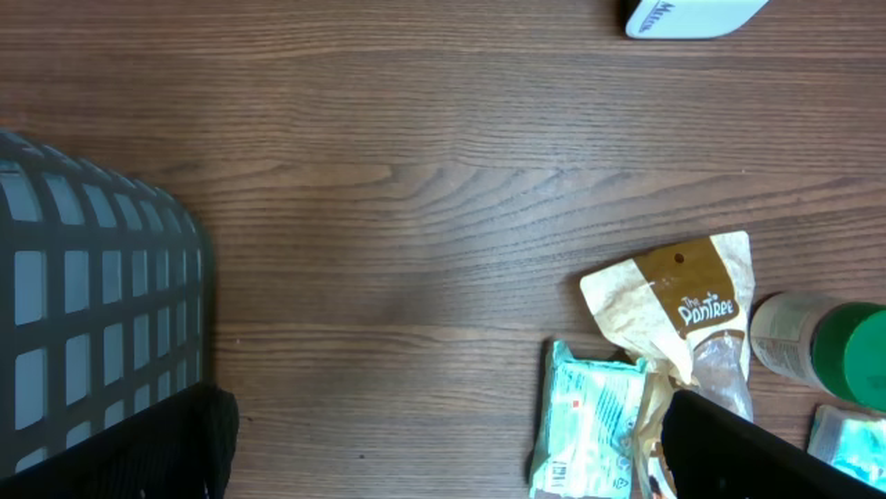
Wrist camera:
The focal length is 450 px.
Query: State whether the jar lies to the right or left of the white barcode scanner as seen in the image.
Options: right | left
Result: right
Query: left or right: which way does the grey basket near <105, 250> go to reach the jar?
Options: left | right
Result: right
Query: Using the grey basket near <105, 250> as the baseline, is the white barcode scanner closer to the camera or farther from it?
Options: farther | closer
Result: farther
Query: For the grey basket near <105, 250> to reach the jar, which depth direction relative to the camera is needed: farther or closer?
Options: farther | closer
Result: farther
Query: Hey, in this wrist-cam shot, is the white barcode scanner down or up from the jar?
Options: up | down
Result: up
Query: Vertical direction only, in the image: which way is the jar from the grey basket near <105, 250>, up or down?
Options: down | up
Result: down
